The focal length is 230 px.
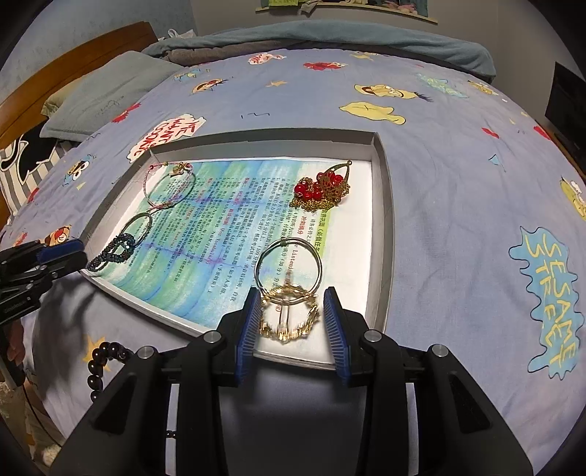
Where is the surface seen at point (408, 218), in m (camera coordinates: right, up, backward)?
(0.094, 0.017, -0.161)

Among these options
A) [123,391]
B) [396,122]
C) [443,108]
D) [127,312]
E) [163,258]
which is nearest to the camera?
[123,391]

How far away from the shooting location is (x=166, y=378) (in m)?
0.062

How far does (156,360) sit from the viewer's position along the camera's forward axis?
0.062m

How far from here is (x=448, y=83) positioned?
0.402 meters

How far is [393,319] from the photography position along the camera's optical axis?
0.120 m

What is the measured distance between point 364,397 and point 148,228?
0.239m

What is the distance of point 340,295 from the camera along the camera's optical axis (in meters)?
0.135

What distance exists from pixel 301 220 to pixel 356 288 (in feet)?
0.229

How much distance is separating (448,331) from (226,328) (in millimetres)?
130

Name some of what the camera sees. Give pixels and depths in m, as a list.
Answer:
- blurred gold hair clip [289,318]: 0.131 m
- paper liner [227,227]: 0.185 m

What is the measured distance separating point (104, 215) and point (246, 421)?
265 mm

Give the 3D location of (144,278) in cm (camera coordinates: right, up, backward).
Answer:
(-12.8, -3.4, -16.7)

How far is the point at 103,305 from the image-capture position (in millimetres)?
153

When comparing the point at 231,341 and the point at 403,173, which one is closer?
the point at 231,341

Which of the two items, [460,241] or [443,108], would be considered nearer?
[460,241]

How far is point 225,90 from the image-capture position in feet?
1.476

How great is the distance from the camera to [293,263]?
155mm
